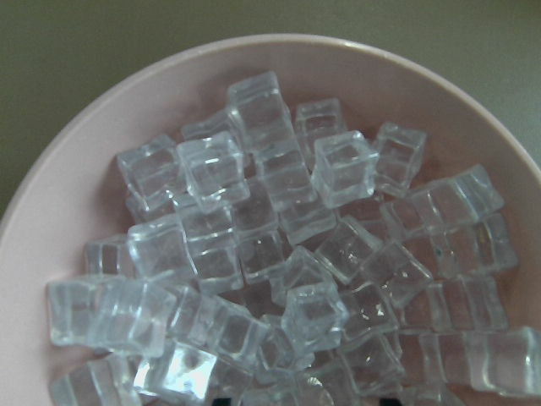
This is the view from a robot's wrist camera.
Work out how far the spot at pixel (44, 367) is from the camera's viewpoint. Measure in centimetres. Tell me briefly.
Roughly 14.0 centimeters from the viewpoint.
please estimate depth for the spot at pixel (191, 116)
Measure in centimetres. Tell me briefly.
Close to 16.9 centimeters.
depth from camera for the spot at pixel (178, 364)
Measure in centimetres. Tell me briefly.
About 15.0 centimeters.
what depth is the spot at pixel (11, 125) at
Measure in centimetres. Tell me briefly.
About 23.5 centimeters.
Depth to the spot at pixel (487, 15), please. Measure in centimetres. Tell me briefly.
Roughly 27.0 centimeters from the viewpoint.
